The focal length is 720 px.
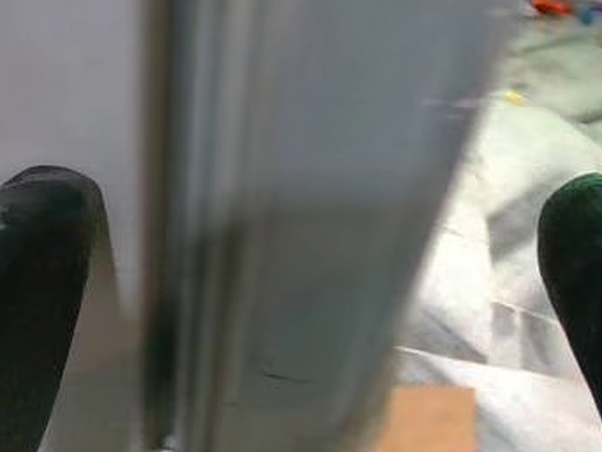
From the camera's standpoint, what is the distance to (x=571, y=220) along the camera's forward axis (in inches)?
3.54

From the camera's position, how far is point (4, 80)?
0.278ft

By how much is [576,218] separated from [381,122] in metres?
0.027

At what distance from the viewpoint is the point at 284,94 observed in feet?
0.275

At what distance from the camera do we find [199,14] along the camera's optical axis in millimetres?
79

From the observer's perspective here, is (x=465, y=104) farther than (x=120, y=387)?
No

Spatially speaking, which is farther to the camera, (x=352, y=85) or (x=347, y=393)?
(x=347, y=393)

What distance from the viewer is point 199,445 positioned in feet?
0.464

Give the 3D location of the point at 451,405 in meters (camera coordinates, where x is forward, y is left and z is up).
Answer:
(0.975, -0.197, -0.236)

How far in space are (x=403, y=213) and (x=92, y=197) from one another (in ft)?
0.145

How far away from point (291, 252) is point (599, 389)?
43mm

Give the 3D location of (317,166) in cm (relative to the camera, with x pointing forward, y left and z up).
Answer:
(9.1, -0.2, 0.8)

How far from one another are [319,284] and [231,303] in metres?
0.014

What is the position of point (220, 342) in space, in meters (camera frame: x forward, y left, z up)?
(0.113, 0.013, -0.018)

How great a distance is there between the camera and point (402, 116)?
0.086 m

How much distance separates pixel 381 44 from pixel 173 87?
0.084ft

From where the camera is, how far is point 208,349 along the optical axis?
11.4 cm

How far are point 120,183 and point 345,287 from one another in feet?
0.135

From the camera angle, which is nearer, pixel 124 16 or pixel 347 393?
pixel 124 16

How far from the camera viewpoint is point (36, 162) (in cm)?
9.3

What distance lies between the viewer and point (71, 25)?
80mm
